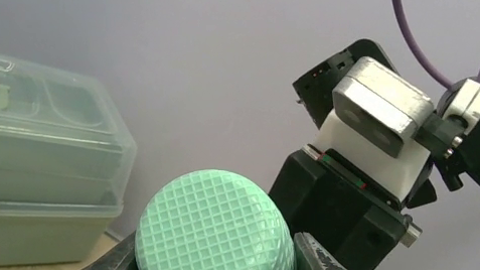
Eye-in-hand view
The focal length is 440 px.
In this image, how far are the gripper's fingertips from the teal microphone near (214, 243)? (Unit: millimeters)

about 45 millimeters

